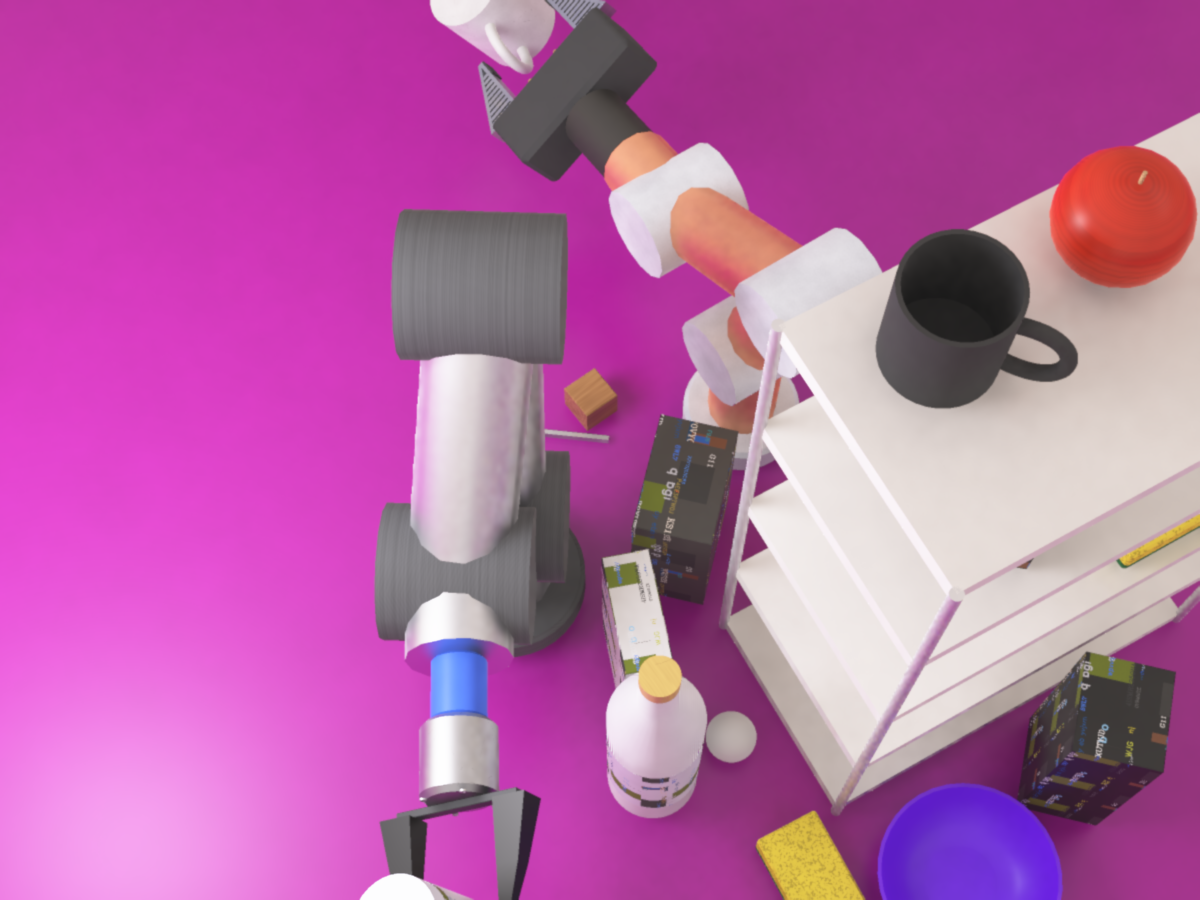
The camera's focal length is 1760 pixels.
The estimated depth of the ball at (731, 736) from the camera is 1.5m.
The estimated depth of the mug at (500, 27) from the camera is 1.6m.
The estimated depth of the spot at pixel (670, 118) from the camera is 1.8m.
The estimated depth of the spot at pixel (514, 140) from the camera is 1.5m.
The estimated depth of the spot at pixel (355, 784) from the camera is 1.5m.
The estimated depth of the spot at pixel (821, 420) from the camera is 1.1m.
